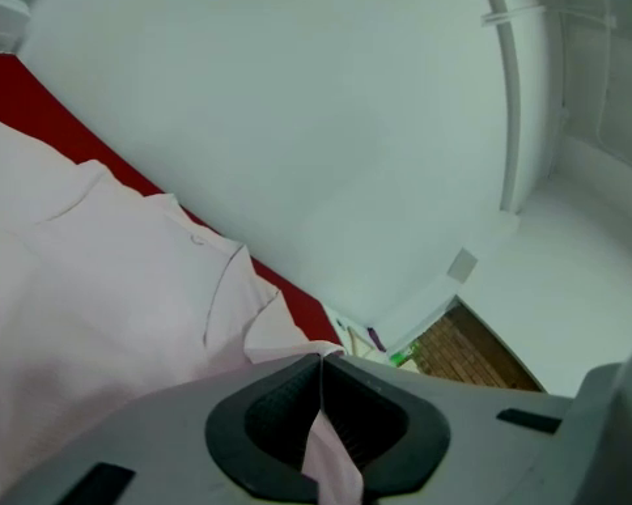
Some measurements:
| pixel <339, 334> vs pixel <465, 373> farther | pixel <465, 373> |
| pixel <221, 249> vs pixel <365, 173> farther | pixel <365, 173> |
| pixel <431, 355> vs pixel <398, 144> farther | pixel <431, 355> |
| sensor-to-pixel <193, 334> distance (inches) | 8.0 |
